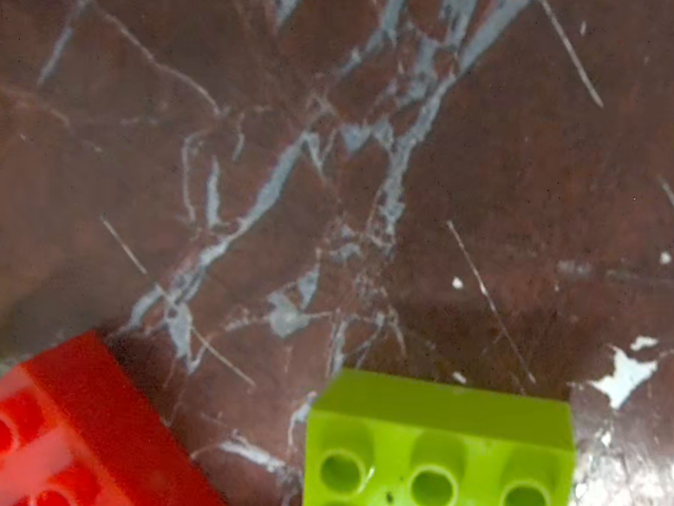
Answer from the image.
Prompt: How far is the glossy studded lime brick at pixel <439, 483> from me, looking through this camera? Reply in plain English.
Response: The camera is 105 mm from the glossy studded lime brick at pixel <439, 483>.

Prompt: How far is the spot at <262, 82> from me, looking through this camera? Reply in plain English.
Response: The camera is 118 mm from the spot at <262, 82>.

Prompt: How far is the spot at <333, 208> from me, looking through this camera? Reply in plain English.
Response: The camera is 119 mm from the spot at <333, 208>.

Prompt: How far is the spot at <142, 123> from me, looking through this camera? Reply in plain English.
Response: The camera is 128 mm from the spot at <142, 123>.

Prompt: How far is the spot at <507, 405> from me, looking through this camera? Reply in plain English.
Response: The camera is 109 mm from the spot at <507, 405>.

